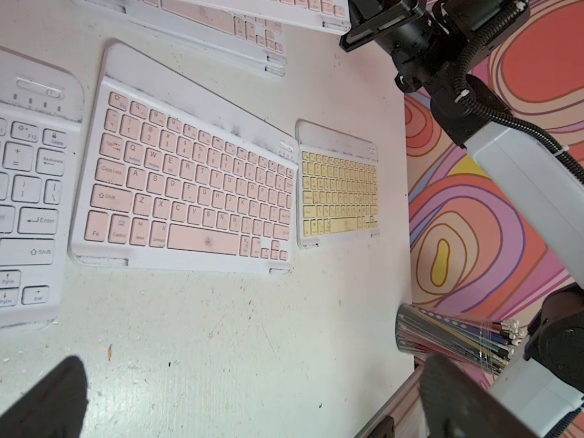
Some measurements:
The distance from the fingertips to the yellow-keyed keypad is 424 mm.
